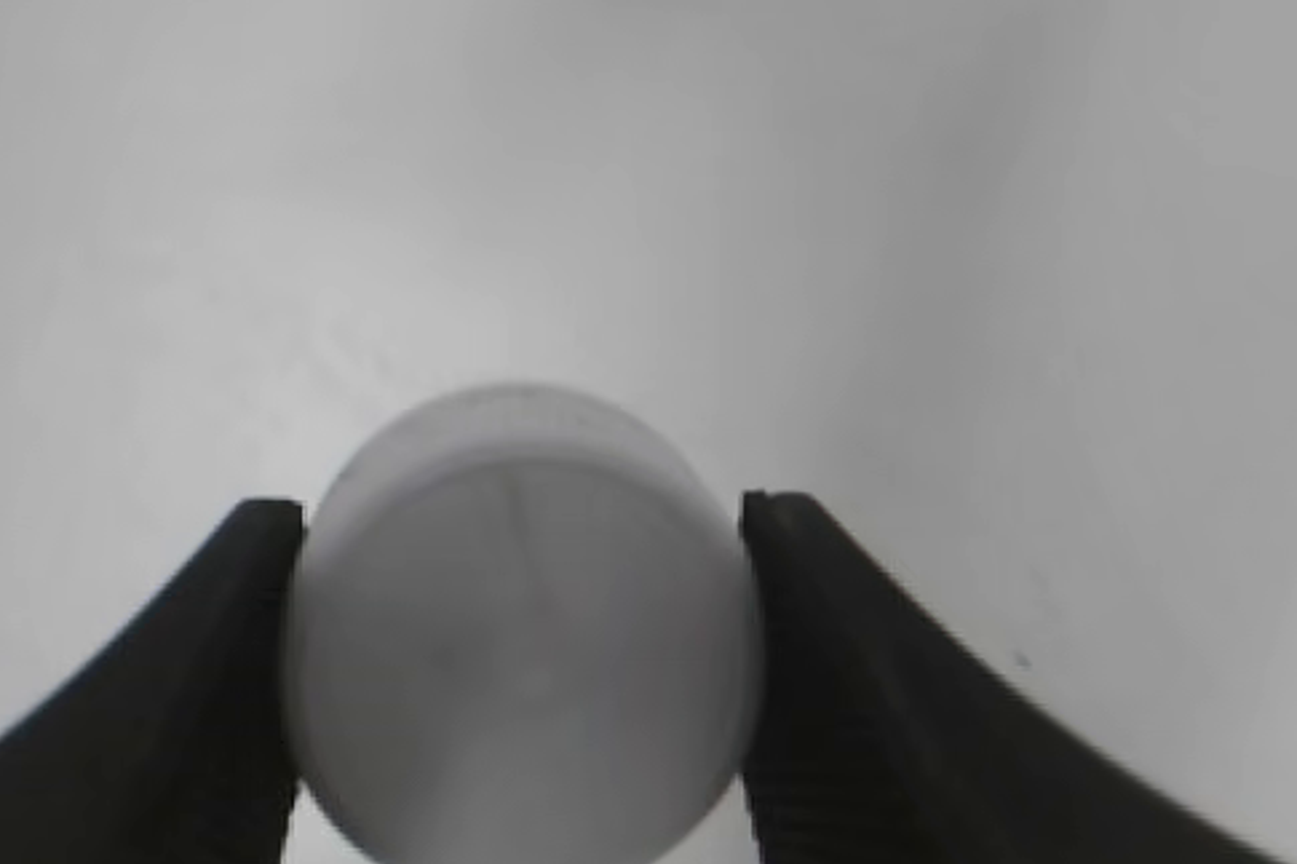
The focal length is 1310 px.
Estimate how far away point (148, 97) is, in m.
0.276
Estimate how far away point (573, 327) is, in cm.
28.3
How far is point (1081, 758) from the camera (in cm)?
7.8
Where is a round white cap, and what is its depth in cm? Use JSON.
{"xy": [522, 645], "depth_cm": 10.1}
